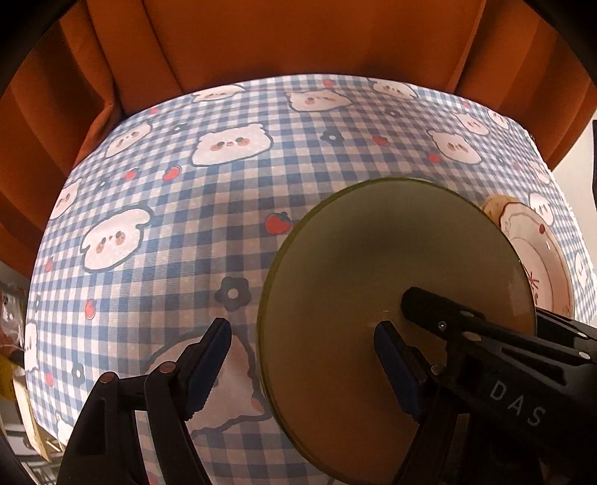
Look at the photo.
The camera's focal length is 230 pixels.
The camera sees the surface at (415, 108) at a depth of 12.3 inches.
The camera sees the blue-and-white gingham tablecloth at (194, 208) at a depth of 8.3 inches.
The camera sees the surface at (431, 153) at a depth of 10.1 inches.
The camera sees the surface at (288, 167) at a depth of 9.1 inches.
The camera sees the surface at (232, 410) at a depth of 5.5 inches.
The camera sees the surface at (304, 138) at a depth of 10.0 inches.
